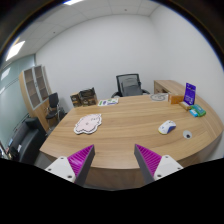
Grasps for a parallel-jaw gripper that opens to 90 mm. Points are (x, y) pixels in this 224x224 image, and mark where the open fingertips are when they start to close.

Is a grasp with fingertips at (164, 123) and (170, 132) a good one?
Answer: Yes

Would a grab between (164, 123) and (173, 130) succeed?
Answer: Yes

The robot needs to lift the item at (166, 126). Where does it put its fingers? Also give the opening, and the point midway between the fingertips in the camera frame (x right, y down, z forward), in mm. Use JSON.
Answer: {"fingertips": [[161, 124], [169, 134]], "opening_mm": 89, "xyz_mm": [290, 94, 405]}

